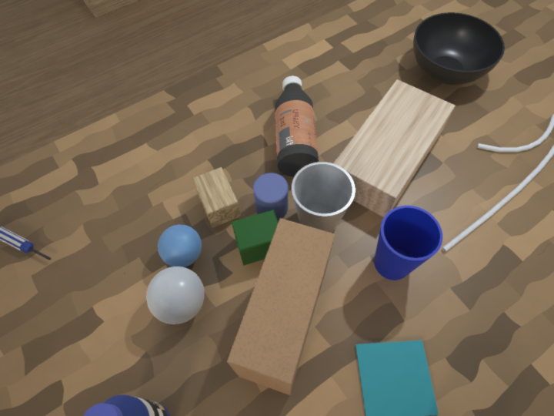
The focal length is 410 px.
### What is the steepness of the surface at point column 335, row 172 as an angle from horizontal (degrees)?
82

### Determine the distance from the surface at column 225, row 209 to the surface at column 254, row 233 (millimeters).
60

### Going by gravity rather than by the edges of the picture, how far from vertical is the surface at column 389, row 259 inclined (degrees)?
6

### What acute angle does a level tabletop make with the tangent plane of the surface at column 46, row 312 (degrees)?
0

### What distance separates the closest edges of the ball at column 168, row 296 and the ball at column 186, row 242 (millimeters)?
5

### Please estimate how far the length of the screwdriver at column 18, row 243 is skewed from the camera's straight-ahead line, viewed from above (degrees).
62

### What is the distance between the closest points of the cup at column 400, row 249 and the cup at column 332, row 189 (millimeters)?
42

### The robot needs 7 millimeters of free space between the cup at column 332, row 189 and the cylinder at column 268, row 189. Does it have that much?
Yes.

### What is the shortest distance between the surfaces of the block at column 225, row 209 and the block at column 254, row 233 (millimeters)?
27

